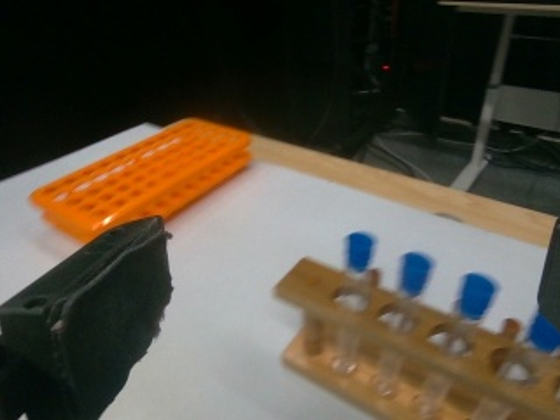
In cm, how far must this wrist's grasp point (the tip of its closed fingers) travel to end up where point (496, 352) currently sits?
13.7

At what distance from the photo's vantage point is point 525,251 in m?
0.36

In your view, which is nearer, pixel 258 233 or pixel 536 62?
pixel 258 233

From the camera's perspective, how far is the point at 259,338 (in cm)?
30.9

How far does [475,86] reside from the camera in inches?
74.79

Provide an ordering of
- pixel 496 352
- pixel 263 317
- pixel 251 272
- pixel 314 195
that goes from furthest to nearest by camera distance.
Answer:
pixel 314 195 → pixel 251 272 → pixel 263 317 → pixel 496 352

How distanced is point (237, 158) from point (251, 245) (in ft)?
0.53

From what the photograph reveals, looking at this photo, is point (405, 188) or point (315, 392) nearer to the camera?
point (315, 392)

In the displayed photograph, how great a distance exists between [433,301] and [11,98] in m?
1.19

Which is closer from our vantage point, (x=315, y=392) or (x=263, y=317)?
(x=315, y=392)

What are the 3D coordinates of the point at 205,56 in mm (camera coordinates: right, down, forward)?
(-309, -646, 1632)

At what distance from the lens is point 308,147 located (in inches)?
69.05

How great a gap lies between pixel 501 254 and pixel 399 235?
10.1 cm

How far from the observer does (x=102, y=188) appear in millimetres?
432

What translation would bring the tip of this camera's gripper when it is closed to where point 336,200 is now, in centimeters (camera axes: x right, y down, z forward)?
(5.1, -1.8, 35.0)

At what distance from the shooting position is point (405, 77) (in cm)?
199.4

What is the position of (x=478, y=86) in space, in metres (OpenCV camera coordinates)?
(1.036, -0.645, 1.890)

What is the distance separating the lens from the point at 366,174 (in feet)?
1.79

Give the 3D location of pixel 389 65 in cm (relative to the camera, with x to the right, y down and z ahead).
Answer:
(60.2, -79.4, 203.9)

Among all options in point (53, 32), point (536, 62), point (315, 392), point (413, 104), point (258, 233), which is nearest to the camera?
point (315, 392)

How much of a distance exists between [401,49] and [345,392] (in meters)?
2.08

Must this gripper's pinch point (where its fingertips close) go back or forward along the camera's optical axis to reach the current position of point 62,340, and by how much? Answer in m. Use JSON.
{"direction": "back", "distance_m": 0.054}

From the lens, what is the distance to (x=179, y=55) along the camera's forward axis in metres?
1.53

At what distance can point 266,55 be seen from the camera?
157.6 cm

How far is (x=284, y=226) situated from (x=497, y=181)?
149.6 centimetres

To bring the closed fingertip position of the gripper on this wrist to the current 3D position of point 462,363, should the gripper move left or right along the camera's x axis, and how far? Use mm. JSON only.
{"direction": "right", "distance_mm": 73}

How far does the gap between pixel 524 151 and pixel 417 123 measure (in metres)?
0.54
